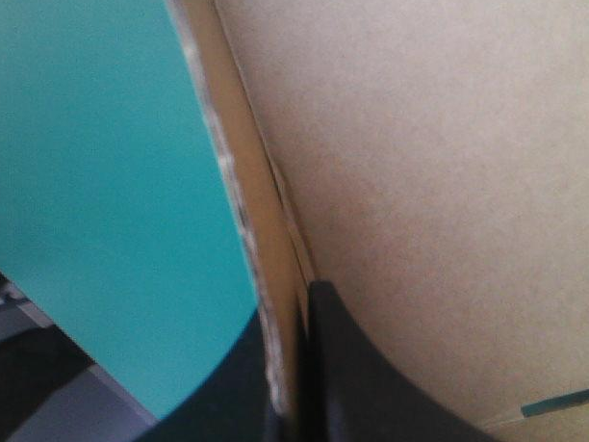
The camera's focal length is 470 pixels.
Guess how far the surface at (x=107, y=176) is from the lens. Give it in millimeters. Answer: 305
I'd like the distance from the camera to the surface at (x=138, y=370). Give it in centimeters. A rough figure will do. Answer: 39
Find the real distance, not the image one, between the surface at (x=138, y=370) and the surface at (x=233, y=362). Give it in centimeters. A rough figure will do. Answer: 34
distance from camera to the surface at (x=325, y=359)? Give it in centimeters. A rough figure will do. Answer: 8
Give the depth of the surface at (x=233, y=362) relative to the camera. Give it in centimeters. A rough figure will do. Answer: 8
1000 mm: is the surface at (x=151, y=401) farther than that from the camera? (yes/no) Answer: no
